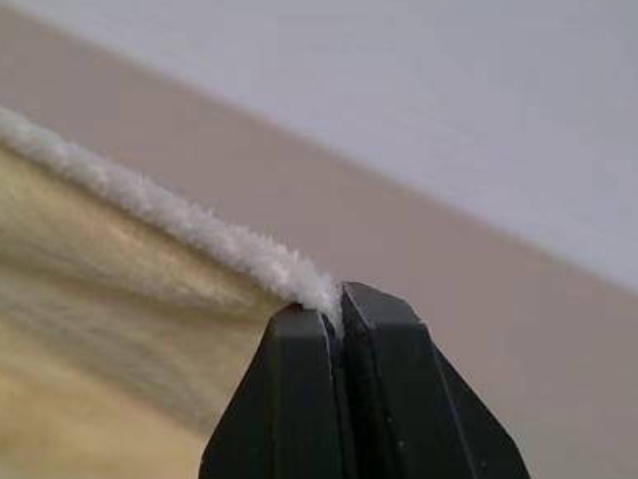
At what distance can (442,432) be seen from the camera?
0.216ft

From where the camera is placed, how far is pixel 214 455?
0.213 ft

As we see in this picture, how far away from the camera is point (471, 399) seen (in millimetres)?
73

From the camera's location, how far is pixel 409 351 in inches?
2.96

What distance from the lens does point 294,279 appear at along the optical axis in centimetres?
9.6

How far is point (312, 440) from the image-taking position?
0.210ft

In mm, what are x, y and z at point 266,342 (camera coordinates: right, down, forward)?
(-7, 13, 80)

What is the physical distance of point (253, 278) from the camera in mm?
87

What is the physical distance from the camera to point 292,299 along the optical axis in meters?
0.10

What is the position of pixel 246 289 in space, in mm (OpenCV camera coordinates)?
(-10, 7, 88)

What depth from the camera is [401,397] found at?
69 millimetres
